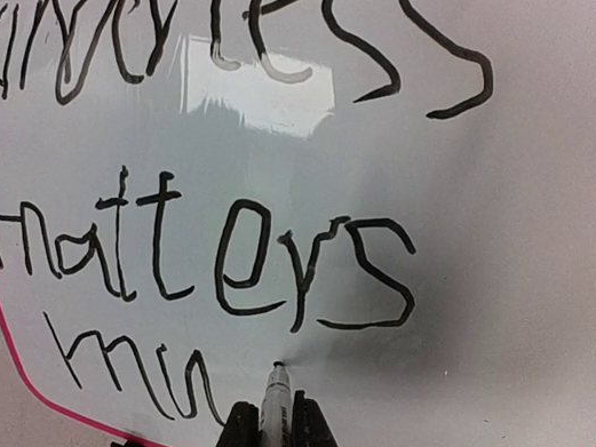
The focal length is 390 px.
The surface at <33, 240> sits 155 millimetres from the camera.
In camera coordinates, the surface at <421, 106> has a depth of 110 millimetres.
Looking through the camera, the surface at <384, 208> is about 124 millimetres away.
